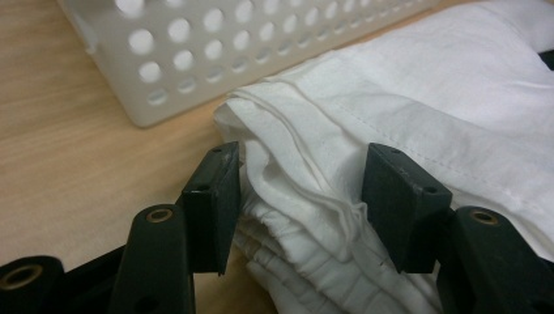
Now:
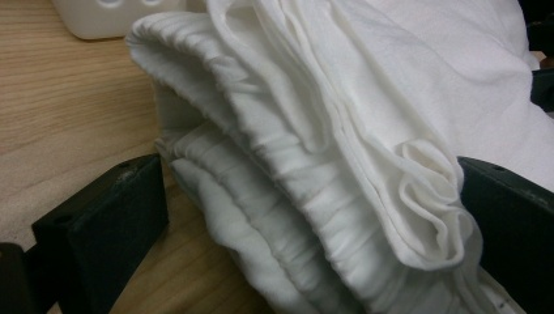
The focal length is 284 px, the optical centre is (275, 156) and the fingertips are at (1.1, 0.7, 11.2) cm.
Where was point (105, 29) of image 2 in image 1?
[157, 117]
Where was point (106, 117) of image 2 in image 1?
[165, 185]
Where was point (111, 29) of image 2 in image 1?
[162, 116]
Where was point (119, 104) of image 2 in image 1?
[174, 174]
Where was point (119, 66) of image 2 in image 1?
[171, 141]
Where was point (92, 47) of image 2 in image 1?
[150, 131]
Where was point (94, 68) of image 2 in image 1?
[154, 148]
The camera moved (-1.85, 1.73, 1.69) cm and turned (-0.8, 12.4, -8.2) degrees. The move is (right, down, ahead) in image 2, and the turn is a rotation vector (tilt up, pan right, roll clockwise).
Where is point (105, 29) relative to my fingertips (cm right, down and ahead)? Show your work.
Same point in image 1: (157, 117)
Lens distortion: small
Corrected for the turn = (157, 117) rotated by (0.8, -12.4, 8.2) degrees = (85, 85)
Disparity in y = 85 − 29 = 56 px
Pixels from centre = 85 − 156 = -71 px
Depth = (focal length × move down − pixels from centre × move ahead) ÷ disparity = (284 × 1.73 − (-71) × 1.69) ÷ 56 = (491.32 − (-119.99)) ÷ 56 = 611.31 ÷ 56 = 10.9 cm
Right of the camera = (x − centre x) × depth ÷ focal length = (105 − 275) × 10.9 ÷ 284 = -6.5 cm
Down from the camera = (y − centre y) × depth ÷ focal length = (29 − 156) × 10.9 ÷ 284 = -4.9 cm
Offset = (right, down, depth) − fingertips = (-6.5, -4.9, 10.9) − (1.1, 0.7, 11.2) = (-7.6, -5.6, -0.3) cm
Would the fingertips close on that exact spot? no
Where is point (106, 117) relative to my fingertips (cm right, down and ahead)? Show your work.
Same point in image 1: (165, 185)
Lens distortion: small
Corrected for the turn = (165, 185) rotated by (0.8, -12.4, 8.2) degrees = (84, 162)
Disparity in y = 162 − 117 = 45 px
Pixels from centre = 162 − 156 = 6 px
Depth = (focal length × move down − pixels from centre × move ahead) ÷ disparity = (284 × 1.73 − 6 × 1.69) ÷ 45 = (491.32 − 10.14) ÷ 45 = 481.18 ÷ 45 = 10.7 cm
Right of the camera = (x − centre x) × depth ÷ focal length = (106 − 275) × 10.7 ÷ 284 = -6.4 cm
Down from the camera = (y − centre y) × depth ÷ focal length = (117 − 156) × 10.7 ÷ 284 = -1.5 cm
Offset = (right, down, depth) − fingertips = (-6.4, -1.5, 10.7) − (1.1, 0.7, 11.2) = (-7.5, -2.2, -0.5) cm
Would the fingertips close on that exact spot? no
